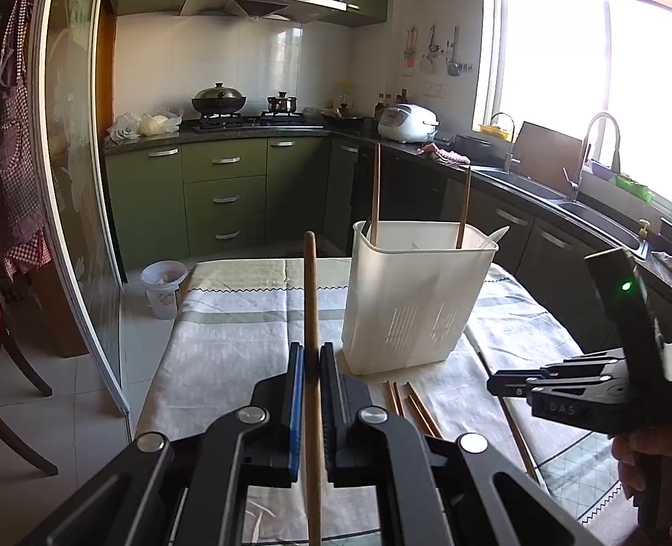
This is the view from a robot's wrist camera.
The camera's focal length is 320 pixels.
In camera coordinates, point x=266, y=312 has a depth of 421 mm.
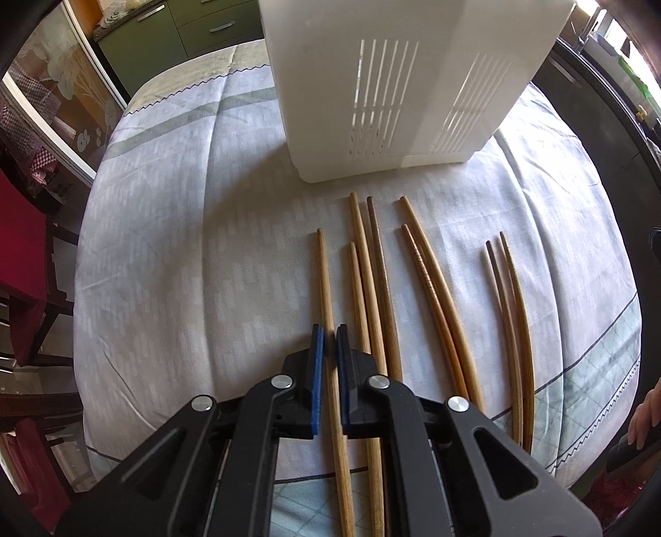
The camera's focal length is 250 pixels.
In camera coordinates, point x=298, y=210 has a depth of 148 mm.
